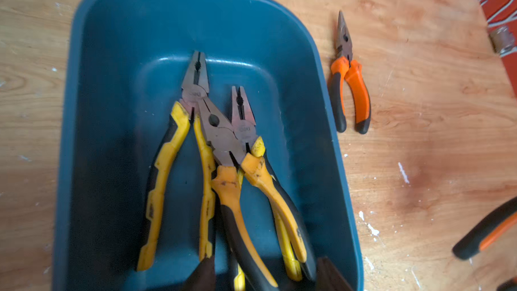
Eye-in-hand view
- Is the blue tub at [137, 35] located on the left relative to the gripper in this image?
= yes
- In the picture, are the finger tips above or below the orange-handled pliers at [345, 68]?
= below
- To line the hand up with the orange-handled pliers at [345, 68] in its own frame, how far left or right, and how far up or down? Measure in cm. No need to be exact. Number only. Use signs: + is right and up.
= 10, 7
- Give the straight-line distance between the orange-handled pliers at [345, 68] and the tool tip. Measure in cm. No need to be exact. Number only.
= 23
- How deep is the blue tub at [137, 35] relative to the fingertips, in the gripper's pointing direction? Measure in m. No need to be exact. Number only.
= 0.11
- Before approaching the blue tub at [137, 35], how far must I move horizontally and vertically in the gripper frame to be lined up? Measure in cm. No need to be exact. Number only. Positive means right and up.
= -10, 10
